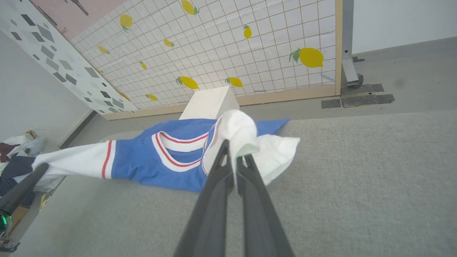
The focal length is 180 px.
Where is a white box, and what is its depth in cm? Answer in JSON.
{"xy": [210, 103], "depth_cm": 83.2}
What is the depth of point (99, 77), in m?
1.091
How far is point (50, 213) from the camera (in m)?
0.380
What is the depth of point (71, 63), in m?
1.051
